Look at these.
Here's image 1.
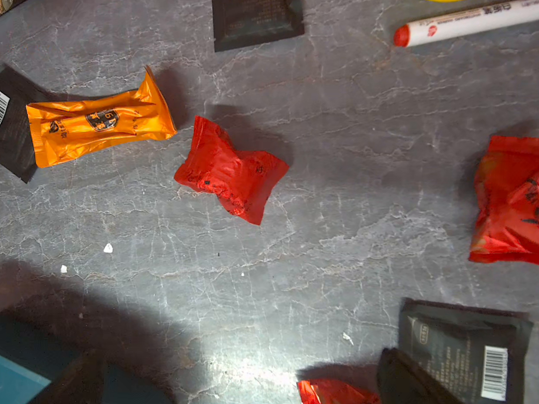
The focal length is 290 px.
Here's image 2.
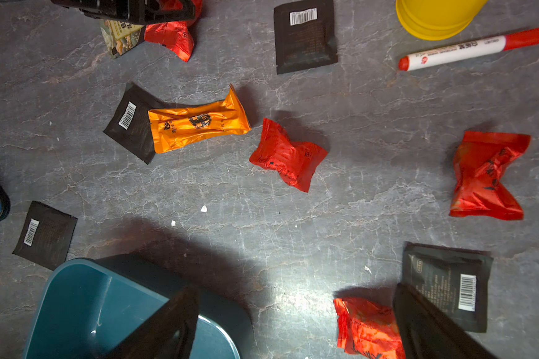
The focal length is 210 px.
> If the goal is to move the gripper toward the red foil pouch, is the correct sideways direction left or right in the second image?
right
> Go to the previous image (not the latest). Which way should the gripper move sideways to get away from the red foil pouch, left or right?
left
